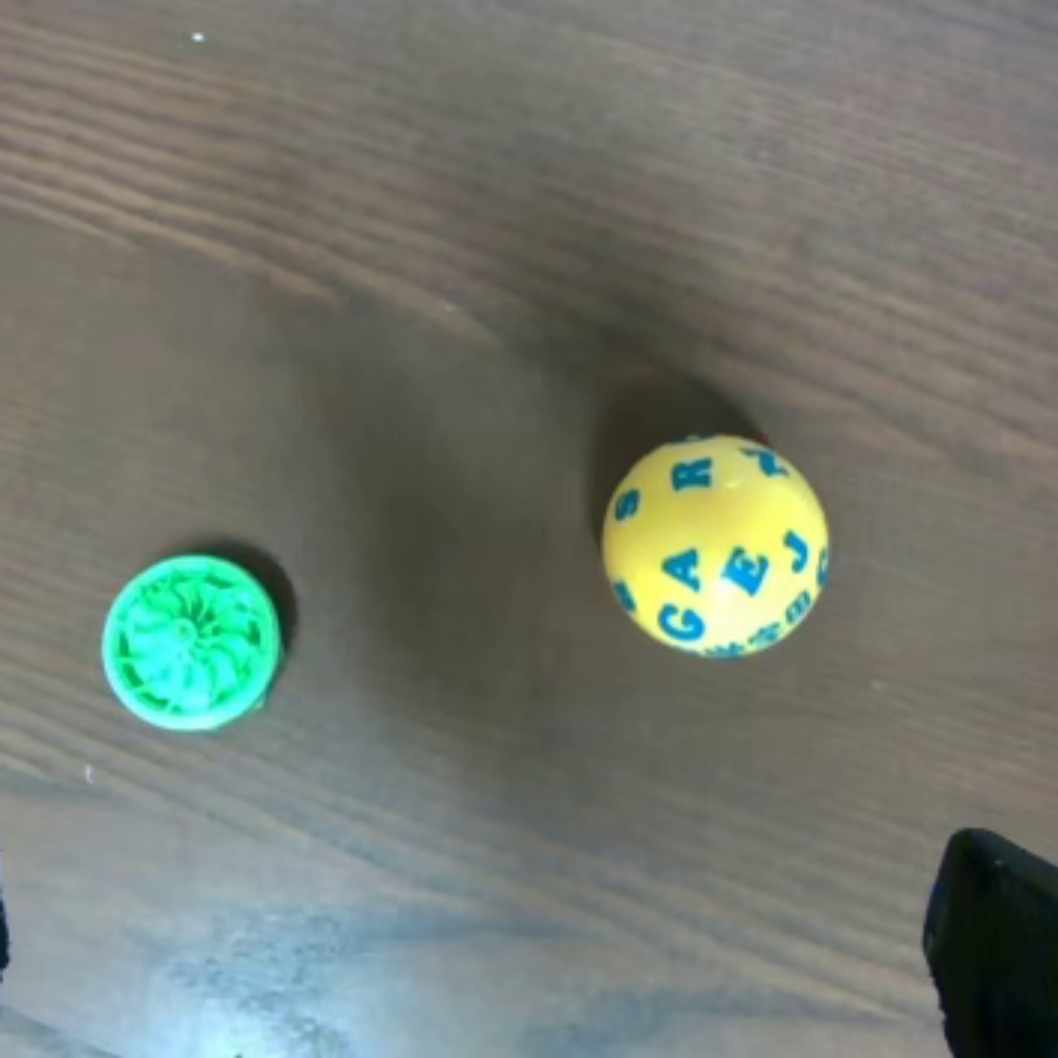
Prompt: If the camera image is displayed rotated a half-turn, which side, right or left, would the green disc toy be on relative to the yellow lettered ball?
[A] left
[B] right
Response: B

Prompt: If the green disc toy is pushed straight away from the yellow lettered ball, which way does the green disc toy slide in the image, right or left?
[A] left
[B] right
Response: A

